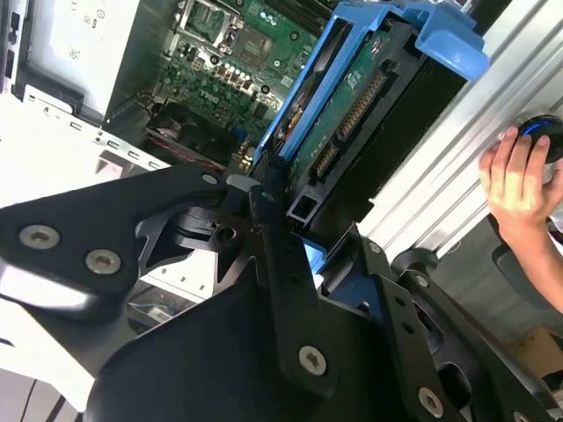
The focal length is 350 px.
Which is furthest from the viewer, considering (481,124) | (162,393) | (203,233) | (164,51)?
(481,124)

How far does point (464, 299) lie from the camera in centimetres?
184.9

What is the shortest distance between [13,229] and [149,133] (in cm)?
31.4

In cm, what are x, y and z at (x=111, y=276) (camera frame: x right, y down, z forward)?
(-3.2, 1.3, 6.6)

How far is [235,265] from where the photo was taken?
4.02 inches

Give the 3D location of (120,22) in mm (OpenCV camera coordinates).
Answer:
(-138, -162, 299)

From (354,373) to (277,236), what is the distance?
0.04 m

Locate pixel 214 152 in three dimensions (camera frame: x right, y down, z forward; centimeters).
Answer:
(-7.2, -6.3, 38.5)

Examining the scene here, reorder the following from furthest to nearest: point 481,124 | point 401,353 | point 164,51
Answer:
point 481,124 → point 164,51 → point 401,353

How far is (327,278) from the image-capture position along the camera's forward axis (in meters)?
0.13

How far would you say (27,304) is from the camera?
0.203 ft

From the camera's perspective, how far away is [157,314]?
6.412 feet

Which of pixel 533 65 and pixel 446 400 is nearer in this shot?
pixel 446 400

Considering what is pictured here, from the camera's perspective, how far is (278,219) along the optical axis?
0.11 metres

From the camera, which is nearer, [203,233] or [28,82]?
[203,233]

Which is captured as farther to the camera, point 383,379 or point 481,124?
point 481,124

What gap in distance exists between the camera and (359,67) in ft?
0.39

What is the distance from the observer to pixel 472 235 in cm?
162.5

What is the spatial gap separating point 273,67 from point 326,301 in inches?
16.21

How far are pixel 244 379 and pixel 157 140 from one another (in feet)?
1.09

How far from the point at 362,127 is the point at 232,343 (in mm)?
77

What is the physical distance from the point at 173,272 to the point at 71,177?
0.25m

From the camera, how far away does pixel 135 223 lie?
3.17 inches
